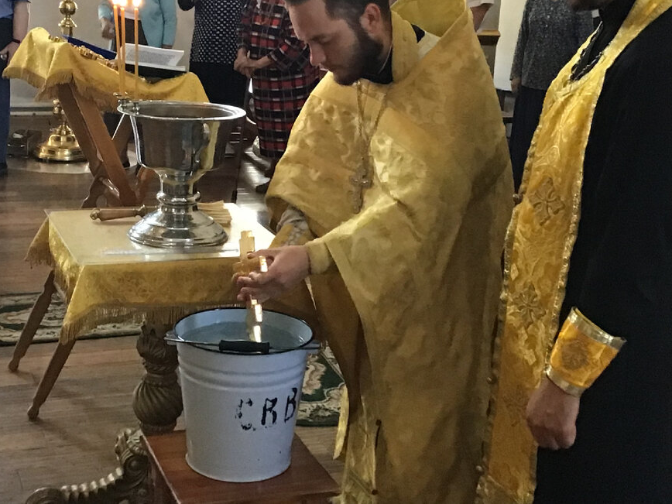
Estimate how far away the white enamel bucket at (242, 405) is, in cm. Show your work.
Endpoints: (242, 307), (242, 483)
True size ≈ 33.6 cm
Size in the image = 483 - 307 = 176 px
Focal length ≈ 980 px
Distance from the camera = focal length × true size / size in the image = 980 × 33.6 / 176 = 187.1 cm
